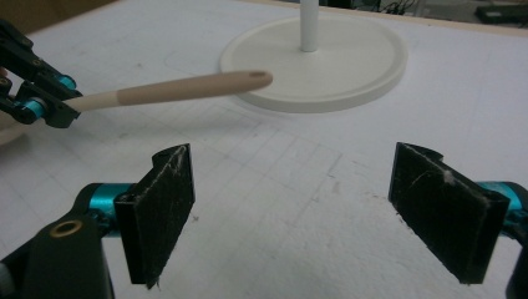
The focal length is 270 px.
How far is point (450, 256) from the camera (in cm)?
7.2
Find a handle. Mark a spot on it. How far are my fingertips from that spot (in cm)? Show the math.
Where the fingertips would meet: pixel (285, 165), depth ≈ 11.2 cm
Handle: pixel (235, 82), depth ≈ 20.6 cm
Ahead = object depth − fingertip depth = 20.6 − 11.2 = 9.4 cm
Right of the fingertips ≈ -3.0 cm
Down from the fingertips ≈ -5.7 cm
Distance = √(ahead² + right² + down²) = √(9.4² + (-3.0)² + (-5.7)²) = 11.4 cm
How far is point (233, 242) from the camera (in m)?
0.167
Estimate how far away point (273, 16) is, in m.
0.426
